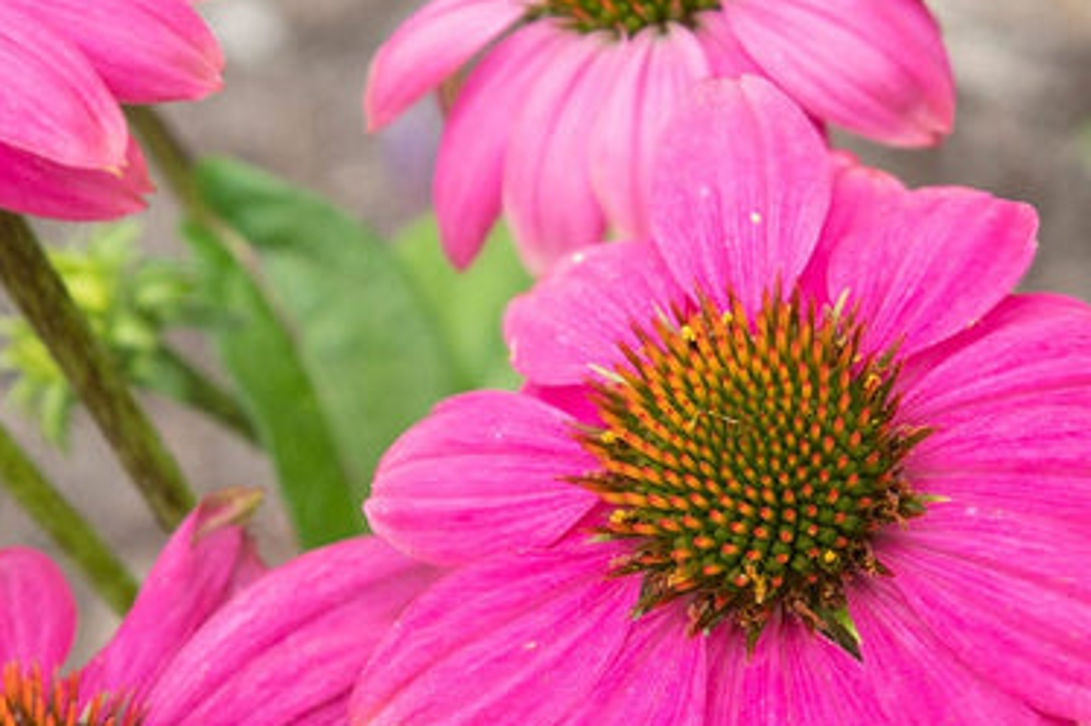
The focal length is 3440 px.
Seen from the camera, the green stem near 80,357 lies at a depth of 0.351 m.
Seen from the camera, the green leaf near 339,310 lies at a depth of 0.442 m.
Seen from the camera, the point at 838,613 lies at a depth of 0.296 m.
